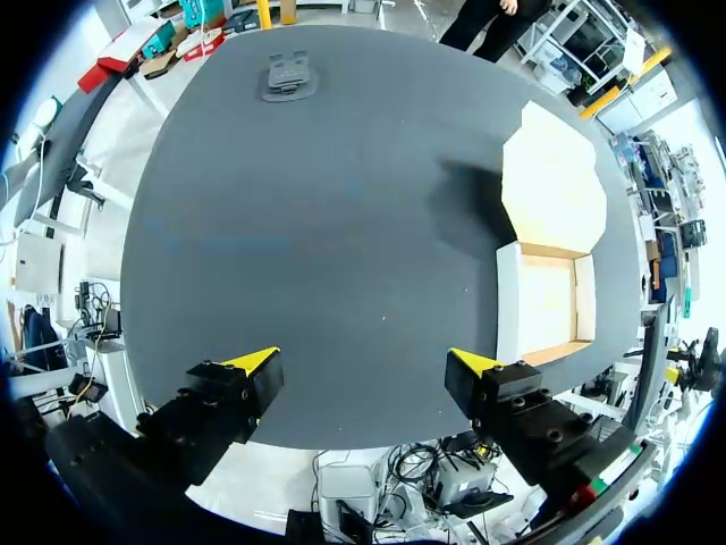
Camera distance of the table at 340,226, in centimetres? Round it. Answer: 25 centimetres
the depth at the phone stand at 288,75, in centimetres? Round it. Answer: 24 centimetres
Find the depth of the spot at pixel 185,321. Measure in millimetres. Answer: 210 millimetres
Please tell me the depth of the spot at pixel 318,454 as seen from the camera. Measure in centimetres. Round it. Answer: 80 centimetres
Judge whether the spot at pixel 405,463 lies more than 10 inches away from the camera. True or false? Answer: true
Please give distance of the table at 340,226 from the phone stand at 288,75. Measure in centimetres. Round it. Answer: 24 centimetres
